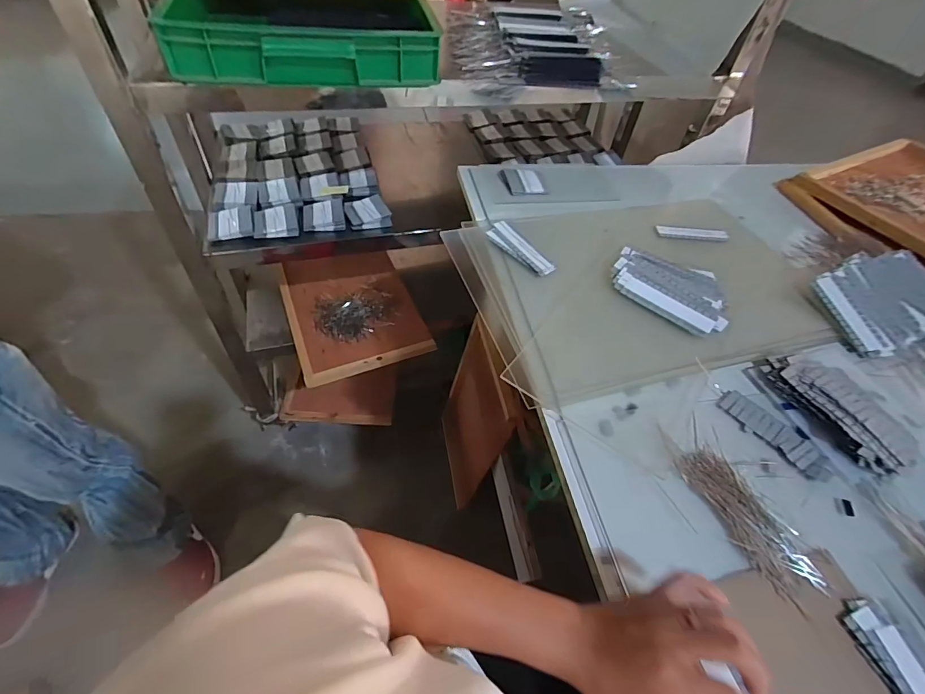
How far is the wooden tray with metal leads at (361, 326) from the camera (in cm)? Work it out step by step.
Endpoints: (289, 327), (409, 293)
Real span ≈ 30.3 cm
Span in pixels = √((409 - 289)² + (327 - 293)²) = 125 px
Focal length ≈ 430 px
Distance = focal length × real span / span in pixels = 430 × 30.3 / 125 = 104.2 cm
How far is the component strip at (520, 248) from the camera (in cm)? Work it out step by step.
Endpoints: (491, 225), (551, 273)
Real span ≈ 11.7 cm
Span in pixels = √((551 - 491)² + (273 - 225)²) = 77 px
Distance = focal length × real span / span in pixels = 430 × 11.7 / 77 = 65.3 cm
